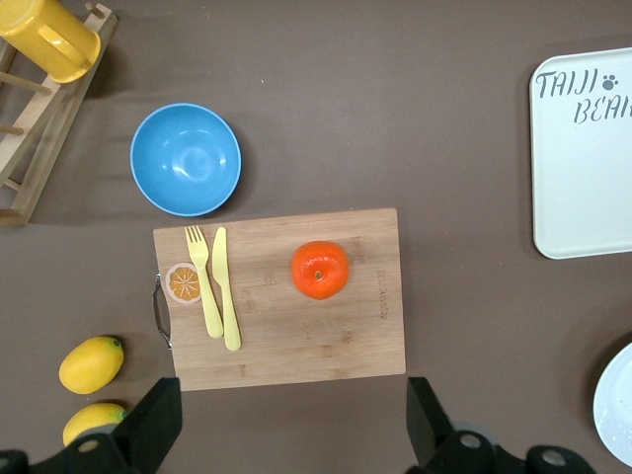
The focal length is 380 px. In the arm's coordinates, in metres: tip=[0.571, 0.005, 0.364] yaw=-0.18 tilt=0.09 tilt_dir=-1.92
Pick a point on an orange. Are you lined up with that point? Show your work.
Orange: at (319, 262)
Going straight down, the gripper lands at: (315, 243)
Error right in the picture ≈ 0.005 m
Error up in the picture ≈ -0.017 m
Picture right, in the arm's axes = (cos(yaw), sin(yaw)) = (cos(-0.18), sin(-0.18)) = (0.984, -0.179)
Picture up, in the arm's axes = (-sin(yaw), cos(yaw)) = (0.179, 0.984)
Move = error right · picture right + error up · picture up = 0.005 · (0.984, -0.179) + (-0.017) · (0.179, 0.984) = (0.002, -0.018) m
Goal = tip + move = (0.571, 0.005) + (0.002, -0.018) = (0.573, -0.013) m
Distance to move = √(0.002² + (-0.018)²) = 0.018 m
Lined up (within 0.02 m)? 0.018 < 0.02, so yes
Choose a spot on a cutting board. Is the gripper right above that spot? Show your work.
Cutting board: at (299, 338)
Going straight down, the gripper lands at: (315, 243)
Error right in the picture ≈ -0.026 m
Error up in the picture ≈ -0.139 m
Picture right, in the arm's axes = (cos(yaw), sin(yaw)) = (cos(-0.18), sin(-0.18)) = (0.984, -0.179)
Picture up, in the arm's axes = (-sin(yaw), cos(yaw)) = (0.179, 0.984)
Move = error right · picture right + error up · picture up = -0.026 · (0.984, -0.179) + (-0.139) · (0.179, 0.984) = (-0.050, -0.132) m
Goal = tip + move = (0.571, 0.005) + (-0.050, -0.132) = (0.521, -0.127) m
Distance to move = √((-0.050)² + (-0.132)²) = 0.141 m
Lined up (within 0.02 m)? 0.141 ≥ 0.02, so no
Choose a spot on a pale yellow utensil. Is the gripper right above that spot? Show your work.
Pale yellow utensil: at (198, 249)
Going straight down, the gripper lands at: (315, 243)
Error right in the picture ≈ -0.157 m
Error up in the picture ≈ -0.009 m
Picture right, in the arm's axes = (cos(yaw), sin(yaw)) = (cos(-0.18), sin(-0.18)) = (0.984, -0.179)
Picture up, in the arm's axes = (-sin(yaw), cos(yaw)) = (0.179, 0.984)
Move = error right · picture right + error up · picture up = -0.157 · (0.984, -0.179) + (-0.009) · (0.179, 0.984) = (-0.156, 0.019) m
Goal = tip + move = (0.571, 0.005) + (-0.156, 0.019) = (0.415, 0.024) m
Distance to move = √((-0.156)² + 0.019²) = 0.157 m
Lined up (within 0.02 m)? 0.157 ≥ 0.02, so no
